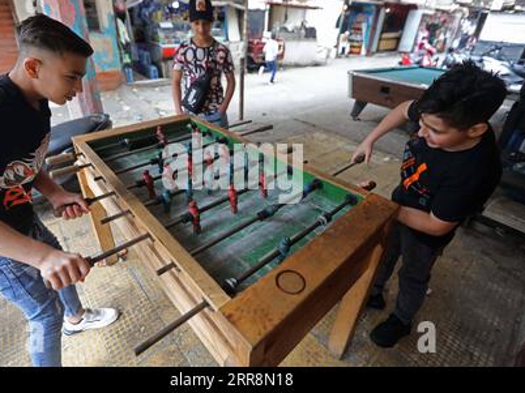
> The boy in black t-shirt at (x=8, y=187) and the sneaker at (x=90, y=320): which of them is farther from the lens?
The sneaker.
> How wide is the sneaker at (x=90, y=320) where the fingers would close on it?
Approximately 0.3 feet.
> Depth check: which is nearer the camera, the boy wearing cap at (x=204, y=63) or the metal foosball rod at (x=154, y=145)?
The metal foosball rod.
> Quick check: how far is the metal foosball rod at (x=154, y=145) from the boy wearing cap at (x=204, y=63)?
Approximately 2.8 feet.
